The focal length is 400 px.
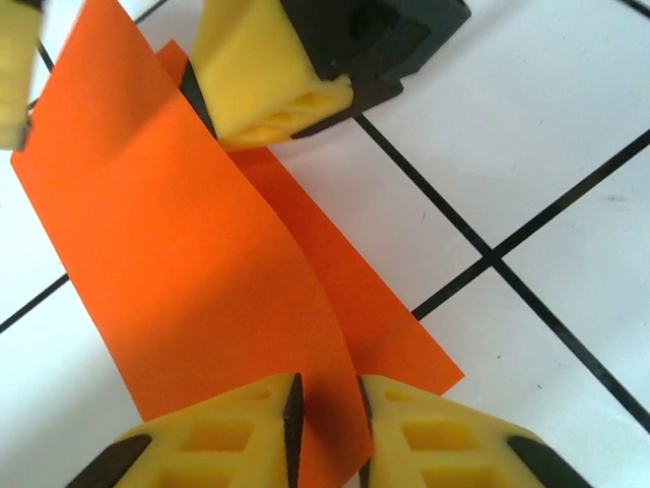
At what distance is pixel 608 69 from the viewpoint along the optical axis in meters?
0.138

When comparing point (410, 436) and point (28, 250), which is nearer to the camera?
point (410, 436)

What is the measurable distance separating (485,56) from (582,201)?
0.215 feet

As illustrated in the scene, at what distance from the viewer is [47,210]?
178 mm

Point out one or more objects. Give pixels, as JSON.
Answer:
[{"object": "curve", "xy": [183, 254]}]

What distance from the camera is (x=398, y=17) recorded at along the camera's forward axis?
0.221 feet

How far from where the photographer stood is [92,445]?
0.479 feet

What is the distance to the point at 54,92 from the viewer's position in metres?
0.169

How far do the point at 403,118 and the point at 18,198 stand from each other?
0.182 m

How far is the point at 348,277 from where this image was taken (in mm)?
140

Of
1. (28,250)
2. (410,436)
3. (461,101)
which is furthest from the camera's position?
(28,250)

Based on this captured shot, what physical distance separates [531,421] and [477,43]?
0.441 feet

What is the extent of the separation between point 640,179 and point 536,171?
0.098 feet

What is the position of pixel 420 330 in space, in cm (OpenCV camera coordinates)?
(3.2, 2.7, 12.9)

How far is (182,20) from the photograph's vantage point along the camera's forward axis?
197mm

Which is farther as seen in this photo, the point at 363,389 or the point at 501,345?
the point at 501,345

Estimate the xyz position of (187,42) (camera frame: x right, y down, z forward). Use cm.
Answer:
(-6.5, -9.8, 19.2)

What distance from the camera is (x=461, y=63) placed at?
0.153 m
